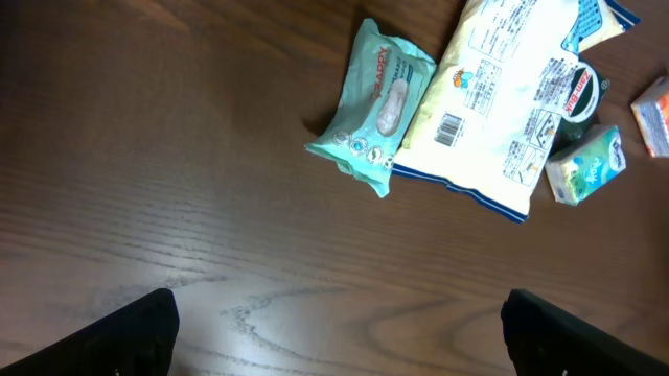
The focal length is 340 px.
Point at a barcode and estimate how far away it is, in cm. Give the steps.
Pixel: (452, 121)
Opposite edges: (442, 143), (454, 115)
Apparent span = √((454 − 442)² + (143 − 115)²) = 30 px
True span ≈ 2.4 cm
Depth = focal length × true span ÷ apparent span = 340 × 2.4 ÷ 30 = 27.2 cm
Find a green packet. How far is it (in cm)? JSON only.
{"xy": [583, 166], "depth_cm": 31.6}
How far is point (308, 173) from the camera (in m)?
0.28
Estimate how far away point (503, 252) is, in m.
0.35
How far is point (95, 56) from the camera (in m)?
0.23
